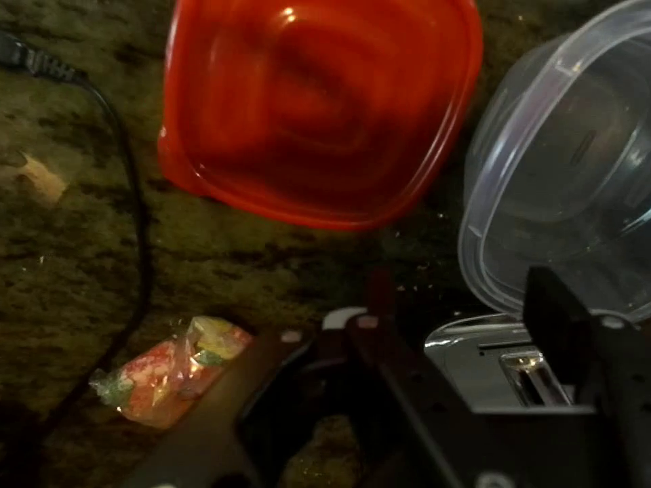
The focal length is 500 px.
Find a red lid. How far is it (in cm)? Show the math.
Location: (321, 116)
Edge pixels: (163, 115), (464, 115)
Span in the image = 464 - 163 = 301 px
Physical span ≈ 15.9 cm
Depth = focal length * physical span / span in the image = 500 * 15.9 / 301 = 26.4 cm
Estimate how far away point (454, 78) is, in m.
0.269
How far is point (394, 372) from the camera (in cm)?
9.7
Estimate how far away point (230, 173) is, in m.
0.277
